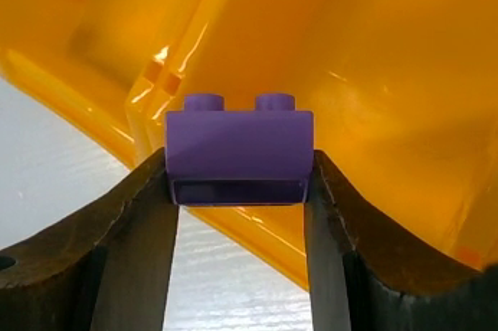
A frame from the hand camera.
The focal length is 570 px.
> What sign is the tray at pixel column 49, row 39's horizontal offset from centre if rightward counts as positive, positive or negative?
negative
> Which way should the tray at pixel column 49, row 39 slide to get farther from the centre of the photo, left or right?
left
